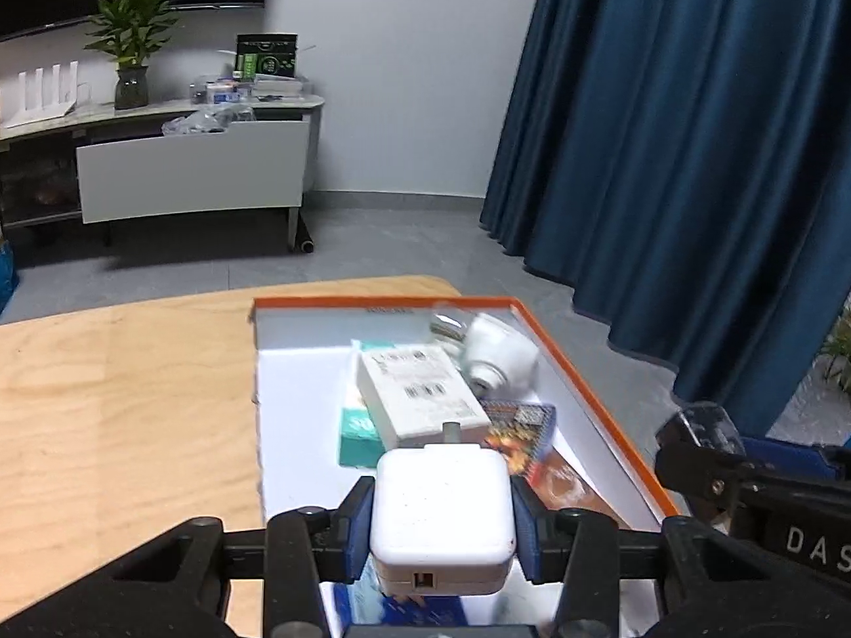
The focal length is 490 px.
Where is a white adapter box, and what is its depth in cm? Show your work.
Location: (443, 510)
Endpoints: (442, 444), (442, 594)
Size in pixels = 594 − 444 = 150 px
True size ≈ 4.4 cm
Depth = focal length × true size / size in pixels = 490 × 4.4 / 150 = 14.4 cm
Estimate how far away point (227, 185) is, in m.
1.085
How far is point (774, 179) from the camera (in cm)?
82.0
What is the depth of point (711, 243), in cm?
104.6
